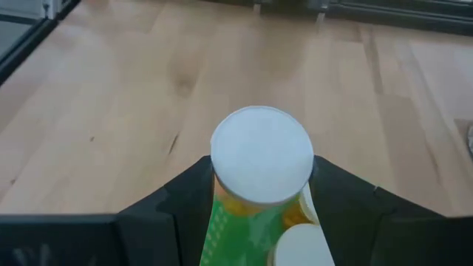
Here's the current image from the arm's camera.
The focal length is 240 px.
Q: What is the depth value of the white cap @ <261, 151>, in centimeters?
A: 10.4 cm
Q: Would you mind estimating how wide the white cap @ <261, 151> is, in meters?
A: 0.044 m
